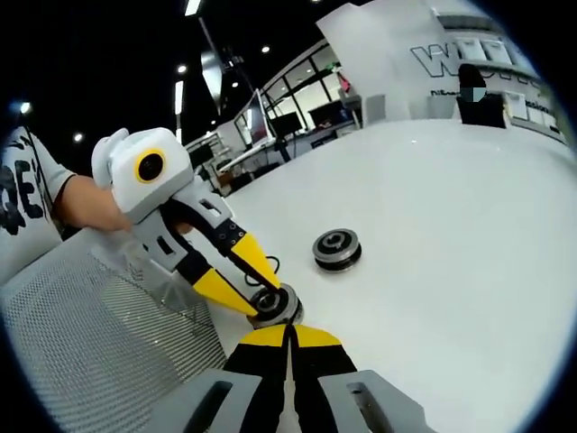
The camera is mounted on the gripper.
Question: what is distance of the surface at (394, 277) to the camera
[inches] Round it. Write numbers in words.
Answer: Five inches.

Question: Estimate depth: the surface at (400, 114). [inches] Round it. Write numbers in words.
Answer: Sixty-nine inches.

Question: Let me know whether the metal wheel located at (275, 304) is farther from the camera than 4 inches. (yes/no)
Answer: Yes.

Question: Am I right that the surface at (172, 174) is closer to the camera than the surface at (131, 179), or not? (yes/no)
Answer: No.

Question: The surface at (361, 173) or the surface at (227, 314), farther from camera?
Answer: The surface at (361, 173).

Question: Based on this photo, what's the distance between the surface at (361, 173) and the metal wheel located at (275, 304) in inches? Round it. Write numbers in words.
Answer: Twelve inches.

